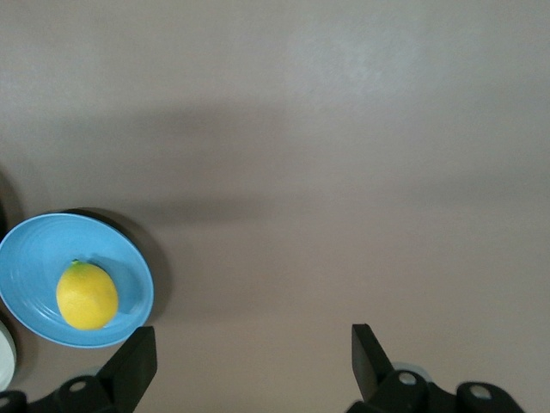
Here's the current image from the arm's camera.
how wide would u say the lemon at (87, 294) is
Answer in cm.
I'd put it at 7.9 cm.

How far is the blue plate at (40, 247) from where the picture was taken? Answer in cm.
Roughly 42.3 cm.

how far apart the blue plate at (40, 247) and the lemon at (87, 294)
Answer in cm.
My estimate is 9.7 cm.

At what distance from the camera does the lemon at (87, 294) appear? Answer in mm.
Around 395 mm.

